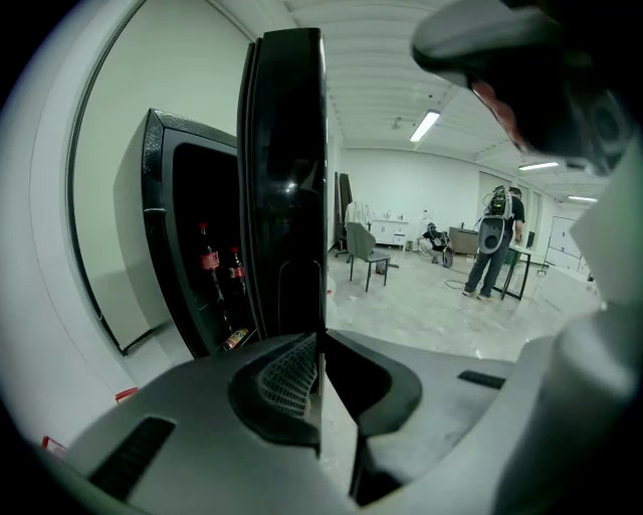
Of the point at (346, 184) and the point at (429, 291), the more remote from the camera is the point at (346, 184).
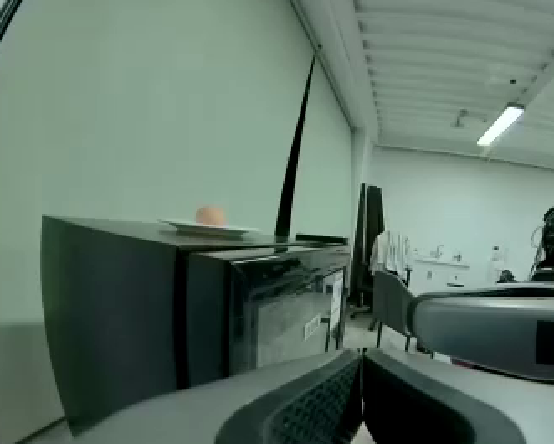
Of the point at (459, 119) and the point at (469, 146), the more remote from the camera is the point at (469, 146).
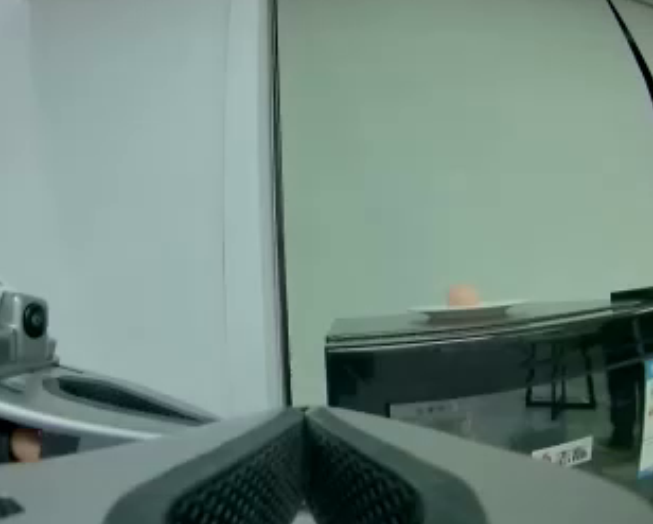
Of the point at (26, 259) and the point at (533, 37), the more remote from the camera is the point at (533, 37).
